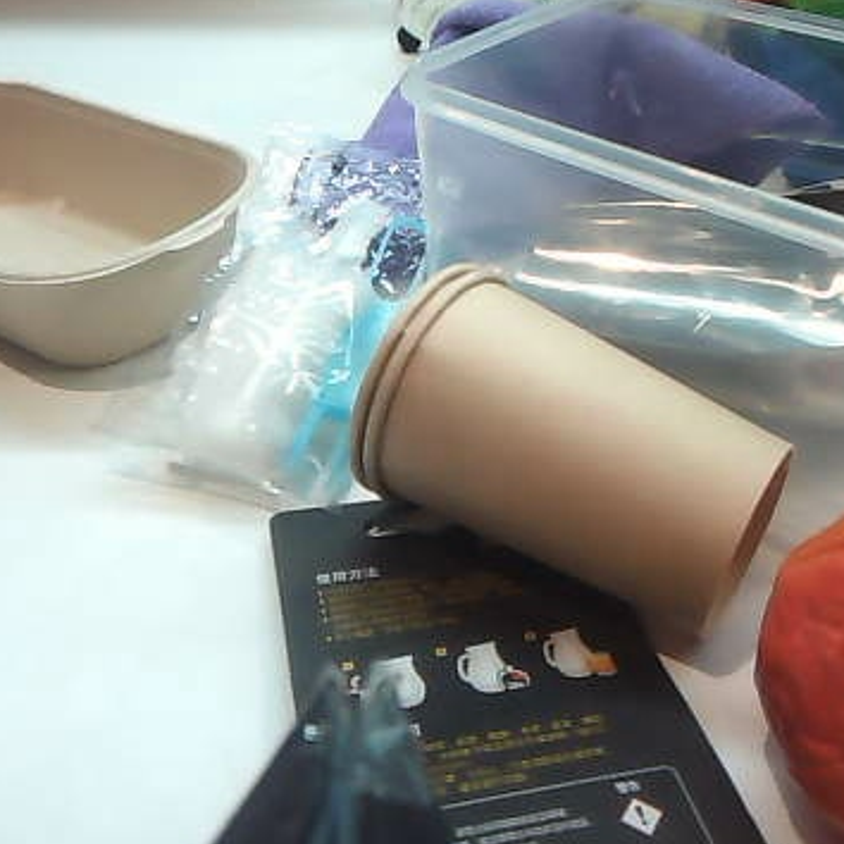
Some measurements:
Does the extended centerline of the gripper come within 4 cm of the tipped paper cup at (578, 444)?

no

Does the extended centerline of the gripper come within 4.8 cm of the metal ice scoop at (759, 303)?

no

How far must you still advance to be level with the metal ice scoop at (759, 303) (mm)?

184 mm

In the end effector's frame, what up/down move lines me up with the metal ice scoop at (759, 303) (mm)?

down 61 mm

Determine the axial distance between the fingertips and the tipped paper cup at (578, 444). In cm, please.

14.5 cm

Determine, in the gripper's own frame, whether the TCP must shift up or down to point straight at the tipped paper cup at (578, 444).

down

